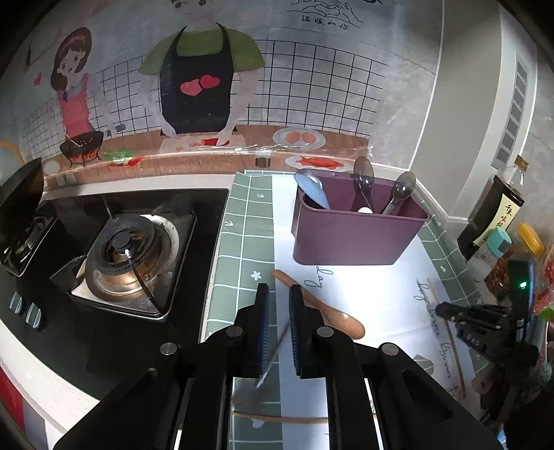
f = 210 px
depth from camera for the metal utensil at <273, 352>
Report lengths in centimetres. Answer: Its depth is about 21.3 cm.
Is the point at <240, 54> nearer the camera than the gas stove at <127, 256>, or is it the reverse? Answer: The gas stove at <127, 256>.
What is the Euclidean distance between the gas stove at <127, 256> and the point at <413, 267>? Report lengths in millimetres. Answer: Straight line: 462 mm.
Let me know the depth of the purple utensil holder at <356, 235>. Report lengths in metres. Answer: It's about 0.265 m away.
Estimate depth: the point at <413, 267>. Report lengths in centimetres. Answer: Approximately 32.0 cm.
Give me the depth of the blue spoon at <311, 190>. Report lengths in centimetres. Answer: Approximately 25.4 cm.
